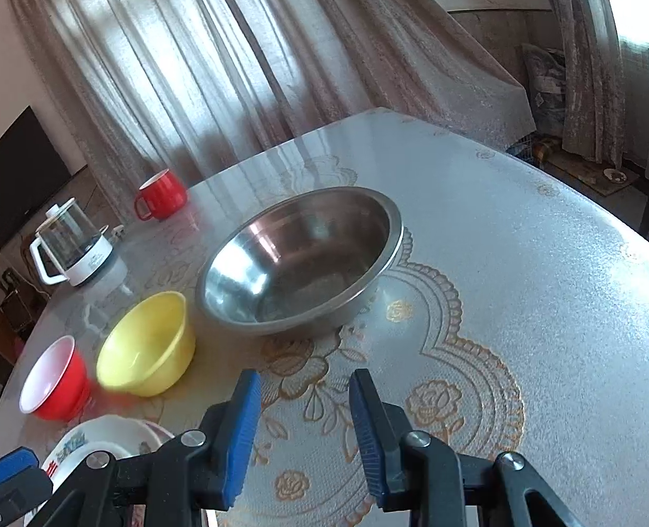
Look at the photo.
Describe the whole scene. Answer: Several bowls, a red mug, a white-handled glass pot and some plates sit on a table with a shiny patterned cover. Long curtains hang behind it, with light coming through them. Black gripper fingers with blue pads reach in from the bottom of the view.
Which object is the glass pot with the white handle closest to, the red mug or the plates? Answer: The red mug
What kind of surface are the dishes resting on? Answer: A table with a shiny, floral-patterned cover
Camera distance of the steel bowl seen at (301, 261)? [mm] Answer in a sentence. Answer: From the viewpoint of this photo, the steel bowl seen at (301, 261) is 304 mm away.
